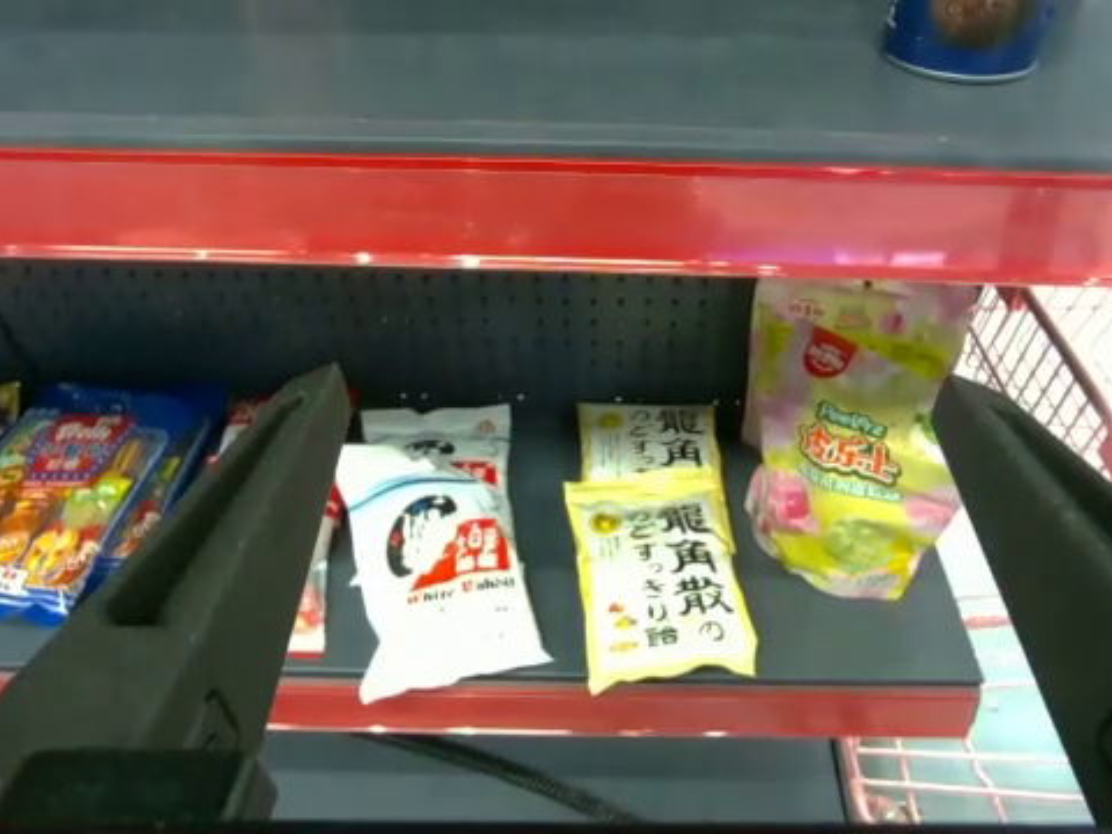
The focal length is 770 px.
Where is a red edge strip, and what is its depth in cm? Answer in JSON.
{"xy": [459, 211], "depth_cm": 24.6}
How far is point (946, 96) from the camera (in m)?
0.270
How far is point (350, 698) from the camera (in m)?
0.483
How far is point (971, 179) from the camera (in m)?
0.239
